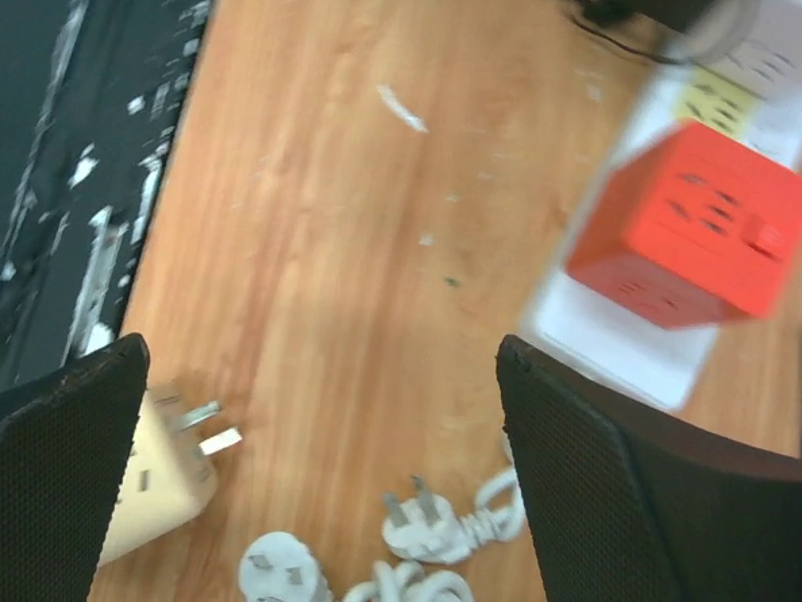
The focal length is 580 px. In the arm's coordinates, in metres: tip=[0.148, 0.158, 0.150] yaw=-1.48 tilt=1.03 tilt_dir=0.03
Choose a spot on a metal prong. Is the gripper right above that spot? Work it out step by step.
Metal prong: pixel (397, 514)
Spot straight below the gripper: (305, 359)
Gap right in the image: about 0.041 m
Gap up in the image: about -0.069 m
Image right, in the arm's axes = (cos(yaw), sin(yaw)) = (cos(-1.48), sin(-1.48)) = (0.091, -0.996)
Image up, in the arm's axes = (-sin(yaw), cos(yaw)) = (0.996, 0.091)
Move = gap right * image right + gap up * image up = 0.041 * (0.091, -0.996) + (-0.069) * (0.996, 0.091) = (-0.065, -0.047) m
Target = tip + move = (0.148, 0.158) + (-0.065, -0.047) = (0.083, 0.111) m
Distance to move = sqrt((-0.065)^2 + (-0.047)^2) = 0.080 m
Lined up (within 0.02 m)? 0.080 >= 0.02, so no
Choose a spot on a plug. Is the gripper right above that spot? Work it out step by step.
Plug: pixel (278, 571)
Spot straight below the gripper: (305, 359)
Gap right in the image: about -0.011 m
Gap up in the image: about -0.089 m
Image right, in the arm's axes = (cos(yaw), sin(yaw)) = (cos(-1.48), sin(-1.48)) = (0.091, -0.996)
Image up, in the arm's axes = (-sin(yaw), cos(yaw)) = (0.996, 0.091)
Move = gap right * image right + gap up * image up = -0.011 * (0.091, -0.996) + (-0.089) * (0.996, 0.091) = (-0.090, 0.003) m
Target = tip + move = (0.148, 0.158) + (-0.090, 0.003) = (0.058, 0.161) m
Distance to move = sqrt((-0.090)^2 + 0.003^2) = 0.090 m
Lined up (within 0.02 m)? 0.090 >= 0.02, so no
